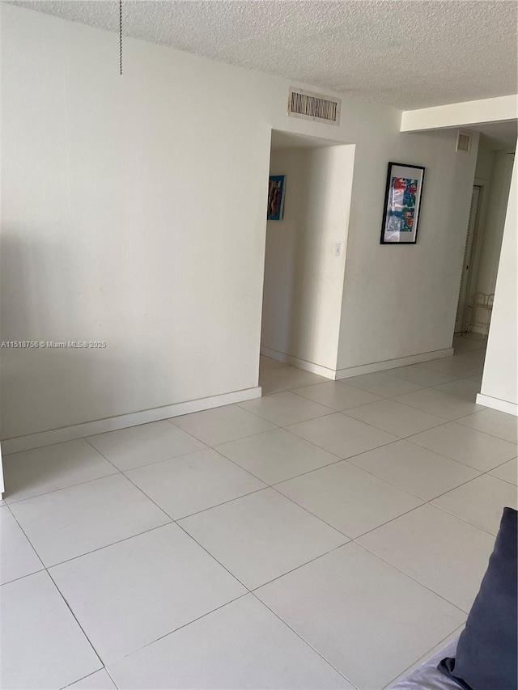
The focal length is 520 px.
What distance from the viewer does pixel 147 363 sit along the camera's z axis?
364 centimetres

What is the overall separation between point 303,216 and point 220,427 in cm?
239

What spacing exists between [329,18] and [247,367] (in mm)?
2496

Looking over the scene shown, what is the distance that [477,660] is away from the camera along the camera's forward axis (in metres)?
1.24

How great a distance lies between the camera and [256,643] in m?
1.83

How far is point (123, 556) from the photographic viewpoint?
226 cm

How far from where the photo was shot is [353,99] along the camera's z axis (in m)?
4.38

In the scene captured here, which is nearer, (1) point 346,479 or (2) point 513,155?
(1) point 346,479

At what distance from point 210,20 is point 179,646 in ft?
9.73

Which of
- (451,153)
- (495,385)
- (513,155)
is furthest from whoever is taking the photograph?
(513,155)

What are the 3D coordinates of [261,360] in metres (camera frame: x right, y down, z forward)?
(0.03, 0.17, 5.62)

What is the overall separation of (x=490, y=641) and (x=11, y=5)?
3427 mm

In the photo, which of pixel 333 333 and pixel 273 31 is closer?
pixel 273 31

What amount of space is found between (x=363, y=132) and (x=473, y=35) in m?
1.72

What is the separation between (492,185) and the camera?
692 centimetres

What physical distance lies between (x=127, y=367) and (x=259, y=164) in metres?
1.80

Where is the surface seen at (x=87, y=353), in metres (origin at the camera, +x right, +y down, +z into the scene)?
(-1.11, 0.06, 3.35)

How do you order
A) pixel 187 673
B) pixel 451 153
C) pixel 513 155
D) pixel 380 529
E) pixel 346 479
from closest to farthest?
pixel 187 673, pixel 380 529, pixel 346 479, pixel 451 153, pixel 513 155

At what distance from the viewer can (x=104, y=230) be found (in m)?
3.26

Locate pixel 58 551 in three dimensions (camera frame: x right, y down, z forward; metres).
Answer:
(-0.88, 0.91, 2.28)

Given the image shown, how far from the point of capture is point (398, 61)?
3.35 m

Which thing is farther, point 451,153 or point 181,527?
point 451,153

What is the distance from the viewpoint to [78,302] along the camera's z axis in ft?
10.7
